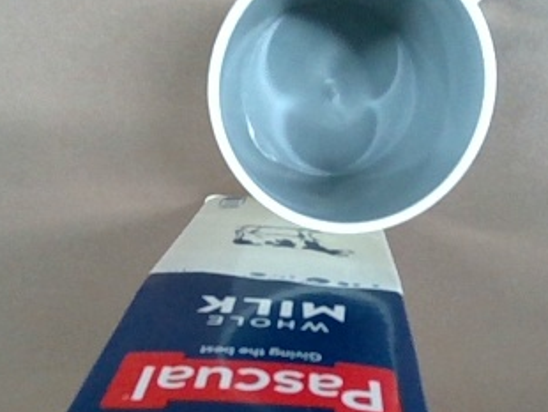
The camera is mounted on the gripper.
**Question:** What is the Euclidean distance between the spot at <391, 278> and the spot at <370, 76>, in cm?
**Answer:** 12.3 centimeters

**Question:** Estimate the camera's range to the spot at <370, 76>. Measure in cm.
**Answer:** 28.2 centimeters

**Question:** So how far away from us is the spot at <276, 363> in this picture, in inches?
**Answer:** 5.2 inches

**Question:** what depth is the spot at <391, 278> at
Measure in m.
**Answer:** 0.181 meters

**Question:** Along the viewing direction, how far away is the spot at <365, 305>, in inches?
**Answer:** 6.4 inches

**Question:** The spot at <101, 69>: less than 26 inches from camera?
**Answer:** Yes

